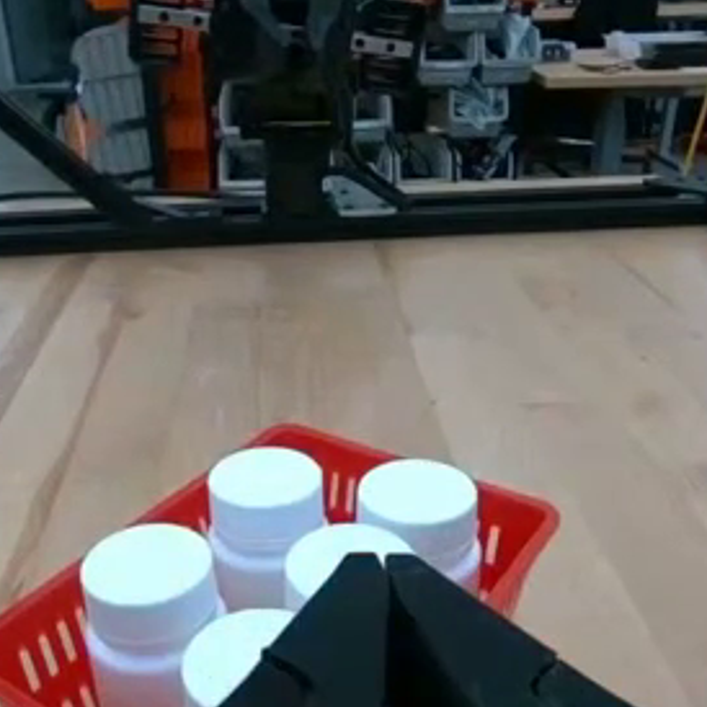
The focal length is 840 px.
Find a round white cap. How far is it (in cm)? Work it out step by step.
Position in the image: (145, 571)
Edge pixels: (83, 594), (213, 574)
Size in pixels = √((213 − 83)² + (594 − 574)²) = 132 px
Physical size ≈ 3.4 cm
Distance = focal length × physical size / size in pixels = 840 × 3.4 / 132 = 21.6 cm
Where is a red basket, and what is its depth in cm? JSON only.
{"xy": [19, 659], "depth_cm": 23.5}
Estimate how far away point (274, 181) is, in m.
0.701
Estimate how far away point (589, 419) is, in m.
0.437
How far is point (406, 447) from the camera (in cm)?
42.0
